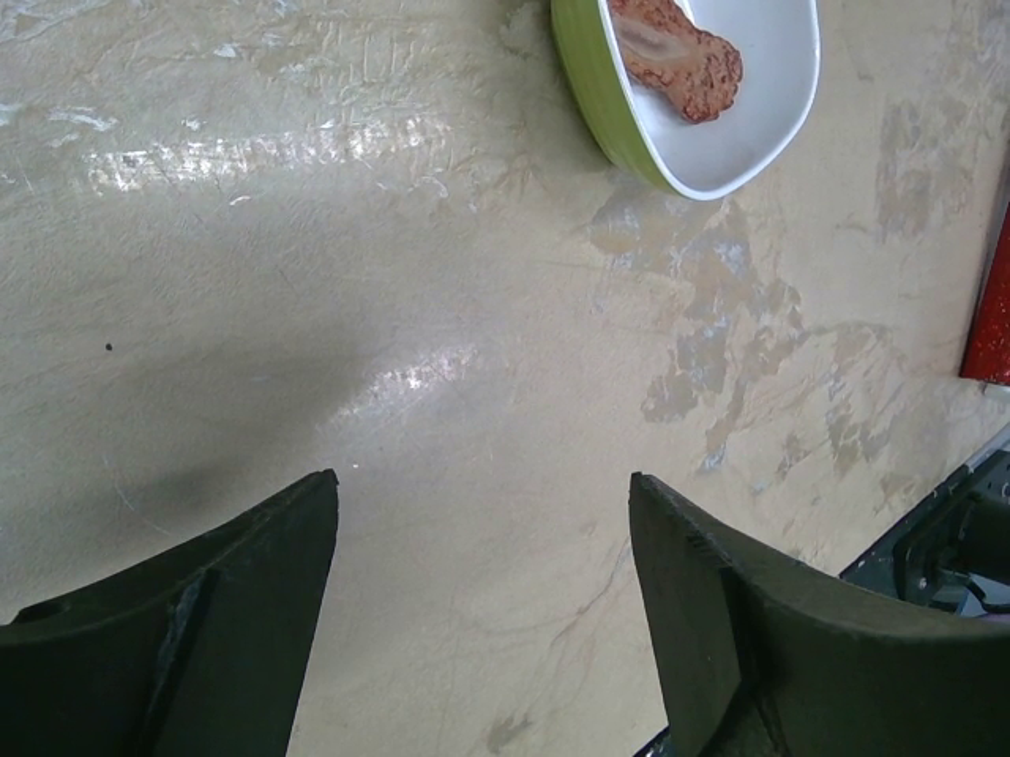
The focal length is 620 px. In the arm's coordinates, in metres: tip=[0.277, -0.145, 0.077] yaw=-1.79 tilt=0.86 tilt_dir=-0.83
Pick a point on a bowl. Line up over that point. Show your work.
Bowl: at (703, 161)
Where the gripper would land: (376, 429)
Error right in the image ≈ 0.120 m
Error up in the image ≈ 0.092 m
Image right, in the arm's axes = (cos(yaw), sin(yaw)) = (cos(-1.79), sin(-1.79)) = (-0.217, -0.976)
Image up, in the arm's axes = (-sin(yaw), cos(yaw)) = (0.976, -0.217)
Move = error right × image right + error up × image up = 0.120 × (-0.217, -0.976) + 0.092 × (0.976, -0.217) = (0.064, -0.137) m
New position = tip + move = (0.277, -0.145) + (0.064, -0.137) = (0.341, -0.282) m
Length of the move = √(0.064² + (-0.137)²) = 0.151 m
Lined up before moving (within 0.02 m)? 0.151 ≥ 0.02, so no
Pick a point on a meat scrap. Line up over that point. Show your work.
Meat scrap: at (671, 55)
Where the gripper would land: (376, 429)
Error right in the image ≈ 0.107 m
Error up in the image ≈ 0.128 m
Image right, in the arm's axes = (cos(yaw), sin(yaw)) = (cos(-1.79), sin(-1.79)) = (-0.217, -0.976)
Image up, in the arm's axes = (-sin(yaw), cos(yaw)) = (0.976, -0.217)
Move = error right × image right + error up × image up = 0.107 × (-0.217, -0.976) + 0.128 × (0.976, -0.217) = (0.102, -0.132) m
New position = tip + move = (0.277, -0.145) + (0.102, -0.132) = (0.379, -0.277) m
Length of the move = √(0.102² + (-0.132)²) = 0.167 m
Lined up before moving (within 0.02 m)? 0.167 ≥ 0.02, so no
